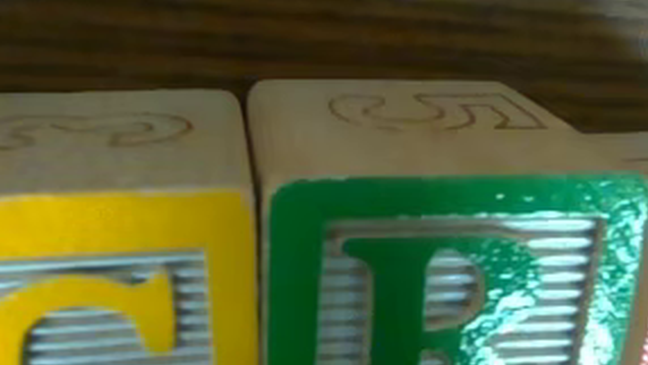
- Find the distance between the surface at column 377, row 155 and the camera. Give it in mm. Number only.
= 58
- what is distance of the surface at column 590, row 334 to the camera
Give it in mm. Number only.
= 61
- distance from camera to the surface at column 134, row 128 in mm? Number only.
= 66
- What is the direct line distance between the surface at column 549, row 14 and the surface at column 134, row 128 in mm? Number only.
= 48
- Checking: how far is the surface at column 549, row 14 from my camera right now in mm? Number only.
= 83
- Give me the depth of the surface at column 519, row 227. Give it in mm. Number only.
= 56
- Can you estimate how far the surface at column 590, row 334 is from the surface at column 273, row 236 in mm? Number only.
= 29
